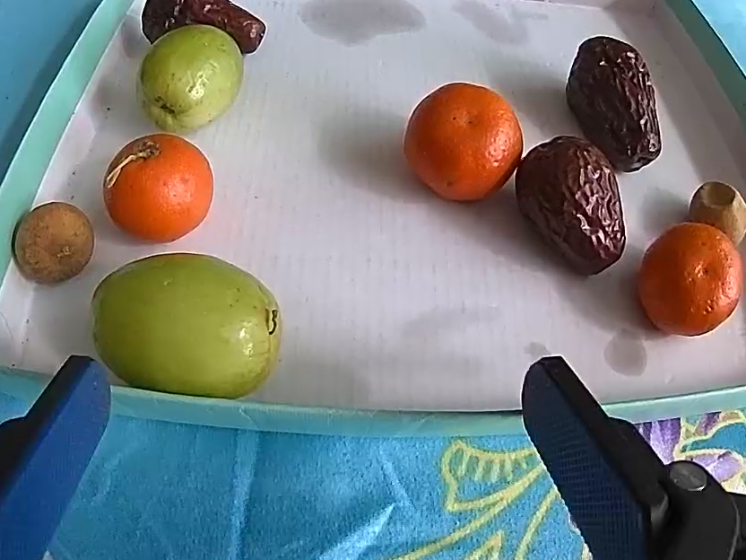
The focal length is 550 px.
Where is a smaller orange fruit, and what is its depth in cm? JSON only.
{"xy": [158, 179], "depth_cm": 16.1}
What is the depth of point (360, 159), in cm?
19.9
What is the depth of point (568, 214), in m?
0.153
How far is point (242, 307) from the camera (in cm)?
13.0
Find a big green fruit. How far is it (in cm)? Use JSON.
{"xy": [192, 325], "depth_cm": 12.6}
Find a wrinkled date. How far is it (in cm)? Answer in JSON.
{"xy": [177, 5], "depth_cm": 22.2}
